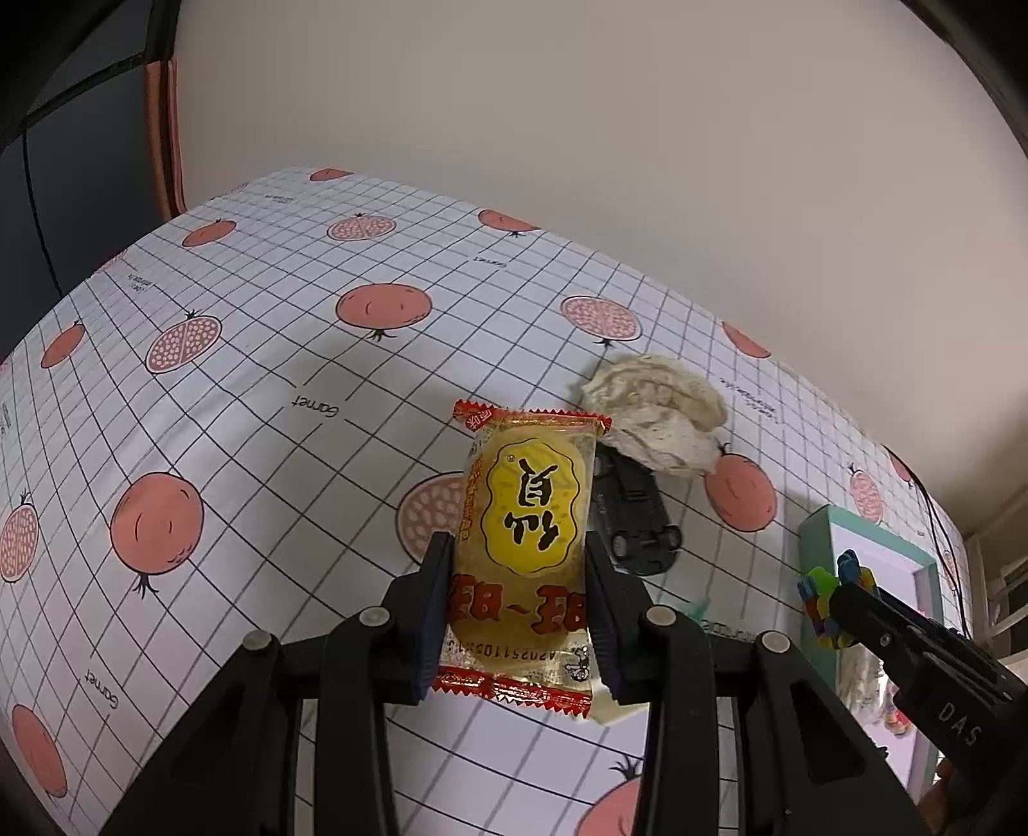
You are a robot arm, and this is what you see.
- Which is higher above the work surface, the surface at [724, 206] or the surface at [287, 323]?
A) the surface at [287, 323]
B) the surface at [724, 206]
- B)
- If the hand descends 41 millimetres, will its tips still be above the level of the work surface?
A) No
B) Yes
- B)
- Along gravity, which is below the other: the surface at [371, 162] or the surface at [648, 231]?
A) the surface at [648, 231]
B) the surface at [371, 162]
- B)
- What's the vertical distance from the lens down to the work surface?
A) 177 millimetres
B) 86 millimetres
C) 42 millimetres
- A)
